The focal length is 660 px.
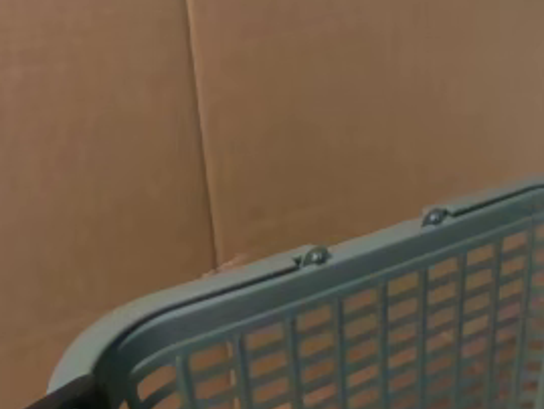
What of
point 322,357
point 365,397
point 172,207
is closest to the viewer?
point 322,357

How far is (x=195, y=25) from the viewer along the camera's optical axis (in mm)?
461

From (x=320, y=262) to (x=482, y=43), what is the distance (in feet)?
0.94

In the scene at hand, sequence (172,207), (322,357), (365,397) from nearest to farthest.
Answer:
(322,357), (365,397), (172,207)

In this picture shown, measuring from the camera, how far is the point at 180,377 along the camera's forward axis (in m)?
0.40

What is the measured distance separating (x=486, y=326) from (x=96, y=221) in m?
0.31

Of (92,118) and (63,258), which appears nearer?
(92,118)

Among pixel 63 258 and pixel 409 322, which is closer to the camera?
pixel 409 322

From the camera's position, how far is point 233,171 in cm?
52.5

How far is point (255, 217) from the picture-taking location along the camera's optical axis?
21.85 inches

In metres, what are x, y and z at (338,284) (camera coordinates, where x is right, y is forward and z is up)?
(0.045, 0.429, -0.052)

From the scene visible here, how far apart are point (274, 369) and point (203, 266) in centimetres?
14.7

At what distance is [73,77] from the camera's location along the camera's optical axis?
44.4 cm

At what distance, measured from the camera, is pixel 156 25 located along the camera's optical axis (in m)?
0.45

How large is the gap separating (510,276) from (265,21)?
0.27m

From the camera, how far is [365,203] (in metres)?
0.60

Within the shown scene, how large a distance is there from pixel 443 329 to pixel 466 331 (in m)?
0.03

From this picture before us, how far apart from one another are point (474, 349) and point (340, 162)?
190 mm

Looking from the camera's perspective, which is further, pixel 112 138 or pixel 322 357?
pixel 112 138

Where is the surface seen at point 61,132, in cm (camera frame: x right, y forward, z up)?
(-13.6, 45.7, 4.8)

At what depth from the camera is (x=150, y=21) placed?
44.8 cm

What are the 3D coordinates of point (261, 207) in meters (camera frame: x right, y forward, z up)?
(-0.006, 0.553, -0.002)

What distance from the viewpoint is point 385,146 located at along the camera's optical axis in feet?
1.90
